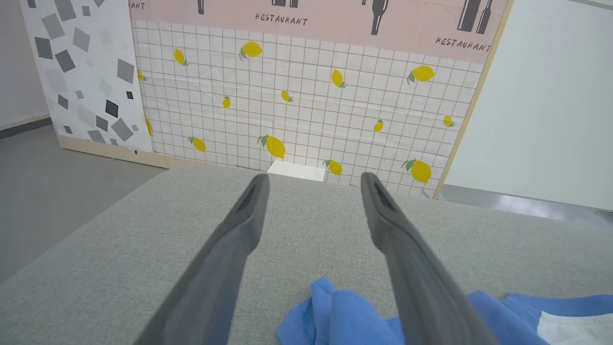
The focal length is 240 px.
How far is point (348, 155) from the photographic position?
0.939 meters

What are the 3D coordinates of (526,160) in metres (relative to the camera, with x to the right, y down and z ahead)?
(1.009, -0.010, 1.023)

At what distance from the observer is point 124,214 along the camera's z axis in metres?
0.326

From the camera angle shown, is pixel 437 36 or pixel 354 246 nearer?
pixel 354 246

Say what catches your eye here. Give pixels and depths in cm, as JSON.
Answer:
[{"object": "lemon-print tiled panel", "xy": [297, 110], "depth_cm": 89.2}]

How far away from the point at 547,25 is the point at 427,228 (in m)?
1.058

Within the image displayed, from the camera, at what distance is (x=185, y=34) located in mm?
826

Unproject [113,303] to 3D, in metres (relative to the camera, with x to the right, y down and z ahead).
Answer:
(-0.179, 0.131, 0.208)

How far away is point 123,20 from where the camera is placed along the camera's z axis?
2.722 ft

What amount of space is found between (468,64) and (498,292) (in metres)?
0.754

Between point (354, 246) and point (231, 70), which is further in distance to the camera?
point (231, 70)

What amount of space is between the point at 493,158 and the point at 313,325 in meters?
1.213

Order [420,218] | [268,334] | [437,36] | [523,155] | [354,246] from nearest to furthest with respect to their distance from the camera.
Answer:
[268,334] < [354,246] < [420,218] < [437,36] < [523,155]

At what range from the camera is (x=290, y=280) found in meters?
0.243

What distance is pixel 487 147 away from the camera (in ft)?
3.358

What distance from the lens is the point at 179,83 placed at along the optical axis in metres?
0.909

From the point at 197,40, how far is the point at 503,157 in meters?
1.371

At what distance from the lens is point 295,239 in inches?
11.63
